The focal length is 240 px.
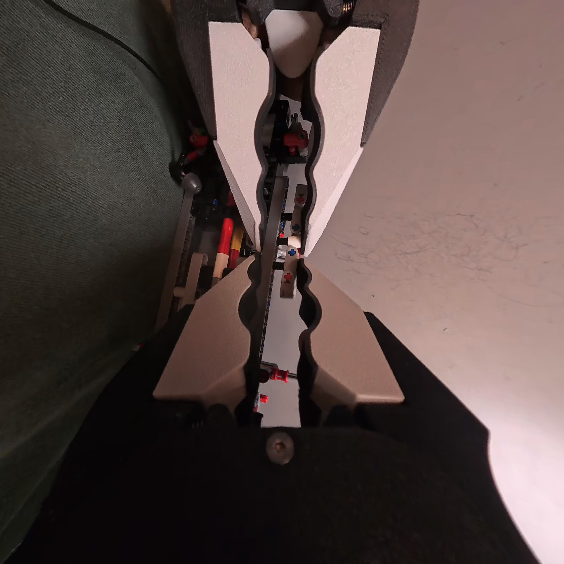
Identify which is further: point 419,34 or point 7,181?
point 419,34

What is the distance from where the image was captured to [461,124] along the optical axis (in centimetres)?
19.9

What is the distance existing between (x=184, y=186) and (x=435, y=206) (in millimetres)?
192

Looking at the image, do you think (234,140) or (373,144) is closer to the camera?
(234,140)

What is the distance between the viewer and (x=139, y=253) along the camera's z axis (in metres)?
0.12

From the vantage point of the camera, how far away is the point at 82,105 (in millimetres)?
82

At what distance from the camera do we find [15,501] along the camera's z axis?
84 mm

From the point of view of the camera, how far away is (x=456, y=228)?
190 mm

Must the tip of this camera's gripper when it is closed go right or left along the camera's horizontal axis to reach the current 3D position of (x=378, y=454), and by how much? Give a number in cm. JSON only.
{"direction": "right", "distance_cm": 2.0}

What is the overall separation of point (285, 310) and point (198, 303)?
0.11 metres

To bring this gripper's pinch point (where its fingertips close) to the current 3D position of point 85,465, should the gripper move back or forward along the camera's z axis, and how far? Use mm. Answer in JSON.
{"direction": "back", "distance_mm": 103}

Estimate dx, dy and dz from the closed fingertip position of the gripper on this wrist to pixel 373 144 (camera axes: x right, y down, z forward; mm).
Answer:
(79, -105, 52)

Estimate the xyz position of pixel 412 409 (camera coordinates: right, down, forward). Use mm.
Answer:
(33, 33, 60)

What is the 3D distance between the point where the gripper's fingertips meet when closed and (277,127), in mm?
89

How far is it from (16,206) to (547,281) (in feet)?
0.99

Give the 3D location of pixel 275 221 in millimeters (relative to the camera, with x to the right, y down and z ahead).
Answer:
(-4, -37, 147)

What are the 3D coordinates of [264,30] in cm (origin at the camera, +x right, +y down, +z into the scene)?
(-0.8, -11.8, 11.1)

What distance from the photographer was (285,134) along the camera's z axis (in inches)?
6.28

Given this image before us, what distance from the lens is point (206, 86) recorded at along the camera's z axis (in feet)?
0.34

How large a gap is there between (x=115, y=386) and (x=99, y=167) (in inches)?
3.18

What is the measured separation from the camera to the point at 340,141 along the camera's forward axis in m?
0.11

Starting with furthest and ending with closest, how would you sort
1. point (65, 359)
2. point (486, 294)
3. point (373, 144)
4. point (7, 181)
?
point (373, 144), point (486, 294), point (65, 359), point (7, 181)

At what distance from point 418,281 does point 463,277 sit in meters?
0.03

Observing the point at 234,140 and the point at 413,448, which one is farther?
the point at 234,140

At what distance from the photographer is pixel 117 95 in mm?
94

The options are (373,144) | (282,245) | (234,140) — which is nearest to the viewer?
(234,140)

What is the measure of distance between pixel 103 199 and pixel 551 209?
0.976 feet
